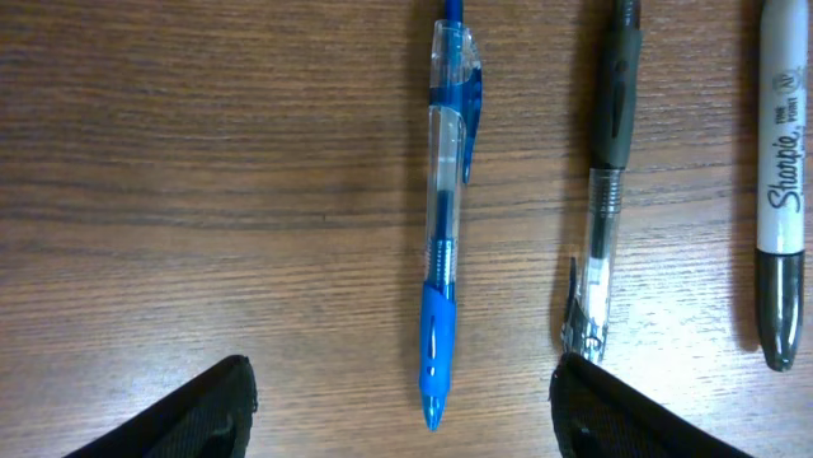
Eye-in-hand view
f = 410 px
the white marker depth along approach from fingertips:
7.0 cm
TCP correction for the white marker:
right 11.7 cm, up 7.1 cm
